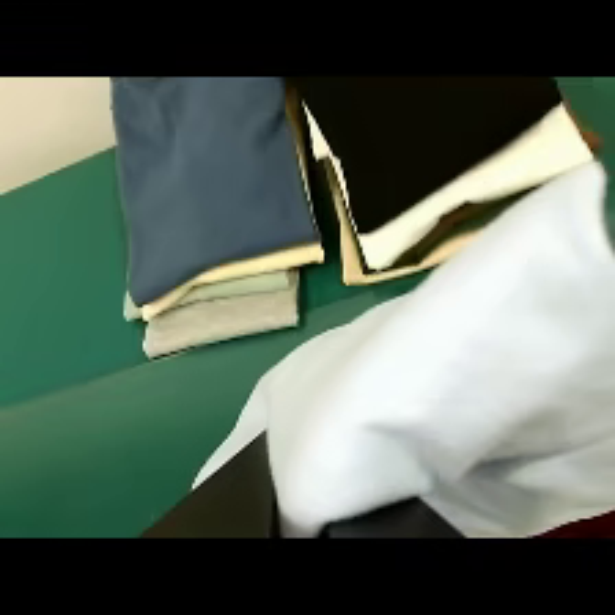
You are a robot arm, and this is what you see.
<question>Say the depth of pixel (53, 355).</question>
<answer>about 25.8 in</answer>
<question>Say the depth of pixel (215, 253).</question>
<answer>about 22.6 in</answer>
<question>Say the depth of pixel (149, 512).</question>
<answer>about 21.0 in</answer>
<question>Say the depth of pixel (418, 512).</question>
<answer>about 4.4 in</answer>
